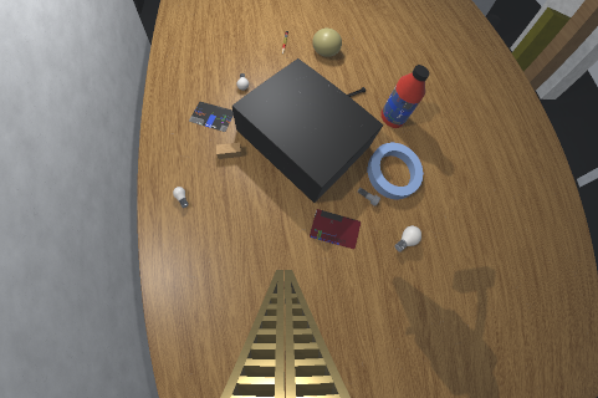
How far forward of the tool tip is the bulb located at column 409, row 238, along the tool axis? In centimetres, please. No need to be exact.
28 centimetres from the fingertips.

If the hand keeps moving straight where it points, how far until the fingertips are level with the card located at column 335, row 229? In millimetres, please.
314 millimetres in the pointing direction.

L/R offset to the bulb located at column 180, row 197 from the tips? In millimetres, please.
Estimate: 184 millimetres to the left.

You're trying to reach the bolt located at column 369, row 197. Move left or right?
Hmm, right.

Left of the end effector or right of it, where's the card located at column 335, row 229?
Right.

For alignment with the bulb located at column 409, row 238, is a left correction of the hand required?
no

